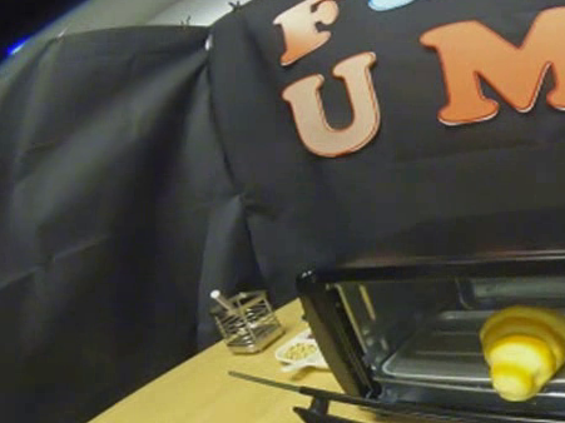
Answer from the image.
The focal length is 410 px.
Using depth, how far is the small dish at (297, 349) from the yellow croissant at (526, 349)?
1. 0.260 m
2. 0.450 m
2.
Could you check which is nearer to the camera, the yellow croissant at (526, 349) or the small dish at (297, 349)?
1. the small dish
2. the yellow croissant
2.
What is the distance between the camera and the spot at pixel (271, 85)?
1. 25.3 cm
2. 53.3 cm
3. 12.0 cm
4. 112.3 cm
4.
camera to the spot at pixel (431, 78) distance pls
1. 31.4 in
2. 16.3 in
1.
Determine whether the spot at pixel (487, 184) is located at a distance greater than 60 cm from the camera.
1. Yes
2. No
1.
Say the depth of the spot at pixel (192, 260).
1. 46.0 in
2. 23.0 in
1.
